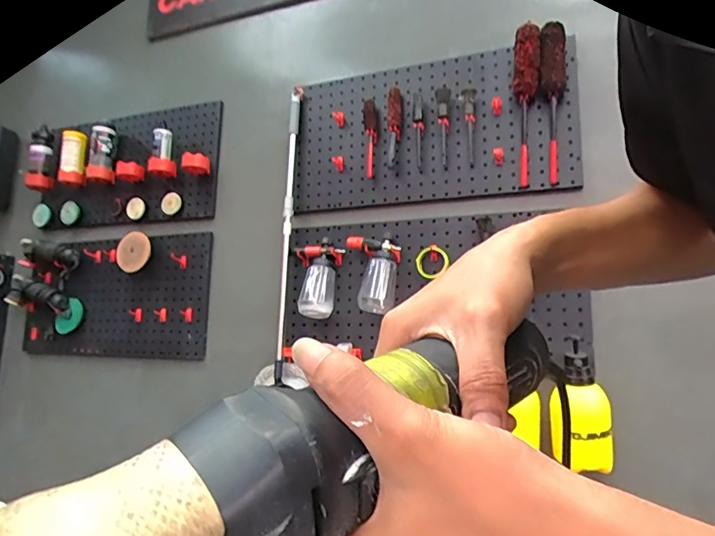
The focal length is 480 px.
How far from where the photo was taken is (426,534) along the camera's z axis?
0.613ft

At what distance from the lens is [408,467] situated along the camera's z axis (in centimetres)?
19.1

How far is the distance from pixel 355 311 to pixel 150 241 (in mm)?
777

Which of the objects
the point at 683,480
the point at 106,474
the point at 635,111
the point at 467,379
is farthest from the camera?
the point at 683,480

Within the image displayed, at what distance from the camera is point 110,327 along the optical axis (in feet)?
5.549

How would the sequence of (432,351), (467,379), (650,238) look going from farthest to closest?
(650,238), (432,351), (467,379)

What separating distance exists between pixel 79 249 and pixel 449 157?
1.399 meters

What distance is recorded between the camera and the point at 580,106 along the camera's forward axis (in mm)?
1277

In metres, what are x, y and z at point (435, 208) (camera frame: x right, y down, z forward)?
(0.223, -0.169, 1.375)

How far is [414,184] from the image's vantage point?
1.409 m

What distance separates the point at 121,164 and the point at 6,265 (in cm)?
66.5

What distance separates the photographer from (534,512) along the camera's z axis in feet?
0.576

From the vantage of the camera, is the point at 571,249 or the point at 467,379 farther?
the point at 571,249

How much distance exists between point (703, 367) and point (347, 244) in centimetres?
95.2

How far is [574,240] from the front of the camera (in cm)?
33.0

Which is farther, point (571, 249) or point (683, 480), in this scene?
point (683, 480)

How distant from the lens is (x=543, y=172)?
1289 mm

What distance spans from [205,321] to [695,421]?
139.6 cm

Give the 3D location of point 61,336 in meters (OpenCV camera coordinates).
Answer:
(-1.067, 0.247, 1.734)

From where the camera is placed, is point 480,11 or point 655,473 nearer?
point 655,473

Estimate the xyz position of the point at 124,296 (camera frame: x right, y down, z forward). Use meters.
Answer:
(-0.816, 0.100, 1.681)

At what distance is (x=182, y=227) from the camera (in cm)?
166.3

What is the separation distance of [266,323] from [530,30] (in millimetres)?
1250
